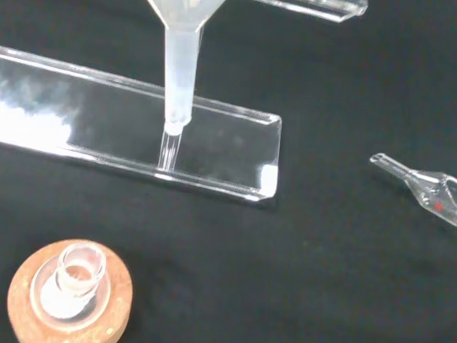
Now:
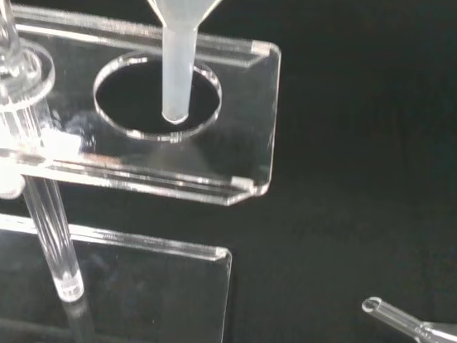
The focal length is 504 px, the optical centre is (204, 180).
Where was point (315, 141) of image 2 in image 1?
[338, 54]
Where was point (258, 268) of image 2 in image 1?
[298, 131]
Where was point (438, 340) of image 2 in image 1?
[420, 181]
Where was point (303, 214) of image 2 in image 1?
[329, 101]
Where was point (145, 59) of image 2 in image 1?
out of view
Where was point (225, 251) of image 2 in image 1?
[277, 117]
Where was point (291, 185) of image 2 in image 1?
[321, 82]
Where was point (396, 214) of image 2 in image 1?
[395, 108]
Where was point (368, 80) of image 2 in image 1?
[377, 16]
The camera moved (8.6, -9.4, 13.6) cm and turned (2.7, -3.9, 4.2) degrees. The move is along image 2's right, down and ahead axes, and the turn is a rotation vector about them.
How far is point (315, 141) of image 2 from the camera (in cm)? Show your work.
Same point in image 1: (338, 54)
Lens distortion: small
Corrected for the turn = (338, 54) rotated by (-2.7, 3.9, -4.2) degrees = (365, 66)
Disparity in y = 66 - 141 = -75 px
Pixels from centre = 66 - 180 = -114 px
Depth = (focal length × move down - pixels from centre × move ahead) / disparity = (504 × (-9.4) - (-114) × 13.6) / (-75) = (-4737.6 - (-1550.4)) / (-75) = -3187.2 / (-75) = 42.5 cm
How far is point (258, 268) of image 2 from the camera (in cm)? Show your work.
Same point in image 1: (298, 131)
Lens distortion: small
Corrected for the turn = (298, 131) rotated by (-2.7, 3.9, -4.2) degrees = (331, 146)
Disparity in y = 146 - 268 = -122 px
Pixels from centre = 146 - 180 = -34 px
Depth = (focal length × move down - pixels from centre × move ahead) / disparity = (504 × (-9.4) - (-34) × 13.6) / (-122) = (-4737.6 - (-462.4)) / (-122) = -4275.2 / (-122) = 35.0 cm
